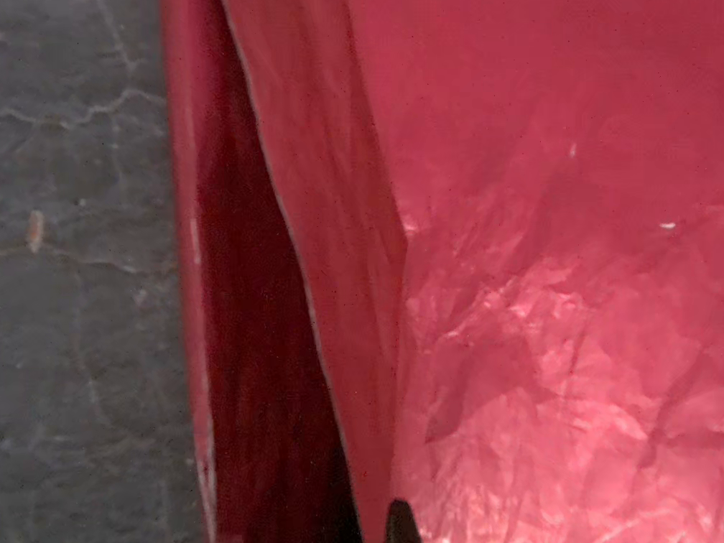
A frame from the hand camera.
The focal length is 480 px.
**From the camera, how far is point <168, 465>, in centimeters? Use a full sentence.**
The range from the camera to point <168, 465> is 9.7 centimeters.

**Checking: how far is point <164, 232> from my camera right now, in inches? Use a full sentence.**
From the lens, point <164, 232> is about 3.7 inches away.

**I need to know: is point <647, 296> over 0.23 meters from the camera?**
nope

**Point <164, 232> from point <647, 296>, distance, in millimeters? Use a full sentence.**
In the real scene, point <164, 232> and point <647, 296> are separated by 109 millimeters, point to point.

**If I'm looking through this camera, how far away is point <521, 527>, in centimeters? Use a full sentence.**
Point <521, 527> is at a depth of 12.3 centimeters.

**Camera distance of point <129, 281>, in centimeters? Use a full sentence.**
In this image, the depth of point <129, 281> is roughly 9.2 centimeters.

